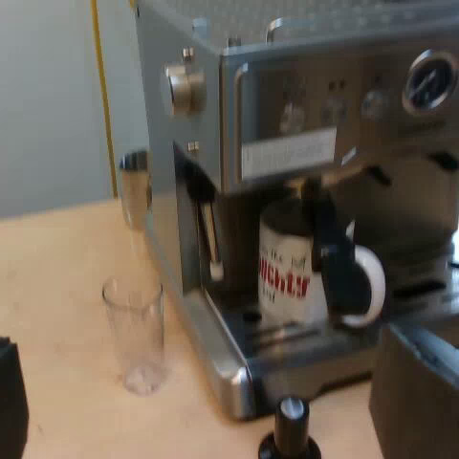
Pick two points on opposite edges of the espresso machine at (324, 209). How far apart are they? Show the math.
Physical size ≈ 32.8 cm
Opposite edges: (152, 209), (458, 209)
Size in pixels = 458 - 152 = 306 px
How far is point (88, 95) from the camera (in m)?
1.131
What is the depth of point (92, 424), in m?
0.513
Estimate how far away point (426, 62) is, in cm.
39.1
